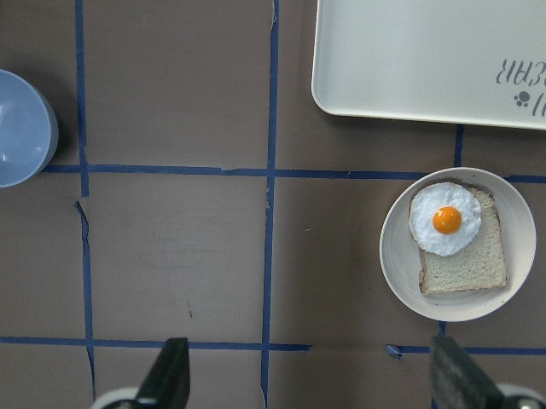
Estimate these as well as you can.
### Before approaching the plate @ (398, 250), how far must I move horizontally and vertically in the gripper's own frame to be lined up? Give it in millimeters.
The alignment correction needed for the plate @ (398, 250) in the gripper frame is 147 millimeters right and 42 millimeters down.

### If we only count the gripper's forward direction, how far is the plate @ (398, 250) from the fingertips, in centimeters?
The approach depth from the fingertips to the plate @ (398, 250) is about 35.8 centimeters.

